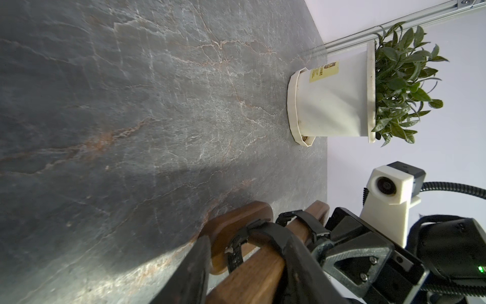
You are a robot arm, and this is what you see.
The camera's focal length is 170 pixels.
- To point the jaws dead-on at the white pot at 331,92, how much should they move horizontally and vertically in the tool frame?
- right by 5.9 in, up by 1.5 in
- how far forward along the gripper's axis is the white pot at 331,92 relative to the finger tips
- ~9.6 in
